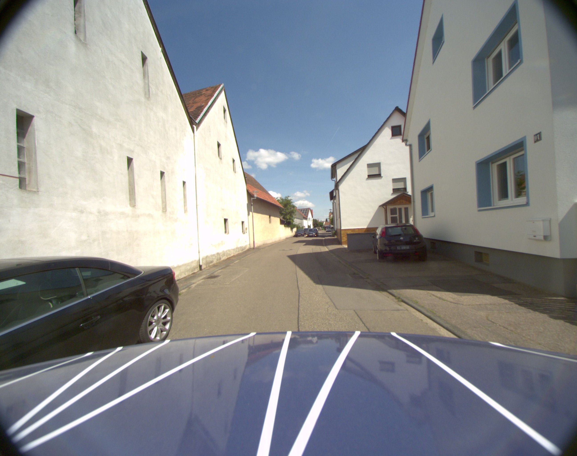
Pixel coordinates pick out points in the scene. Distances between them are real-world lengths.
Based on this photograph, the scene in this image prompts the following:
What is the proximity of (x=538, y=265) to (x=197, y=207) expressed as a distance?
10081mm

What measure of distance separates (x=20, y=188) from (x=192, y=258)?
16.6ft

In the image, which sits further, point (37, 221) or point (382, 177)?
point (382, 177)

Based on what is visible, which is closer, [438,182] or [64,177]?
[64,177]

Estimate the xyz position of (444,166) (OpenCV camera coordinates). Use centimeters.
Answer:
(570, -234, 744)

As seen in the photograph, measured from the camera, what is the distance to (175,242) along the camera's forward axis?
6853 millimetres

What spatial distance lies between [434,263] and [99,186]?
32.8 ft

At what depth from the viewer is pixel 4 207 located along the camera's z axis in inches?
114

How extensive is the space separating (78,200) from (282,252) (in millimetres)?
11369

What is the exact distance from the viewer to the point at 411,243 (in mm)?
7182

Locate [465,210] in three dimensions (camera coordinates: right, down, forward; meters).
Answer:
(5.47, -0.63, 6.31)

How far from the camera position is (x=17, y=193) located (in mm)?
3185

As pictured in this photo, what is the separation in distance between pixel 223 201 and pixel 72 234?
814cm

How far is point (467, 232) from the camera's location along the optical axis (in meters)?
6.27

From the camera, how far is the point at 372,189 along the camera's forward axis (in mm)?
15857

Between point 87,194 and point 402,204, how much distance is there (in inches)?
673

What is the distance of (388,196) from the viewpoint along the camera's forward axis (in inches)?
615

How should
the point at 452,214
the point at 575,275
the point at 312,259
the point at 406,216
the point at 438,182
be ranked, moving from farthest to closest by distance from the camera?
1. the point at 406,216
2. the point at 312,259
3. the point at 438,182
4. the point at 452,214
5. the point at 575,275

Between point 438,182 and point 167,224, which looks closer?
point 167,224

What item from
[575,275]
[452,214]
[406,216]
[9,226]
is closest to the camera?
[9,226]

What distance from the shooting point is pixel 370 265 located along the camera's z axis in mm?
7946

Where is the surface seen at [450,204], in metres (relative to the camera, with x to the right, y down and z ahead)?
(5.75, -0.91, 7.25)

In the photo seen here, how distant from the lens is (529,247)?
13.3 ft
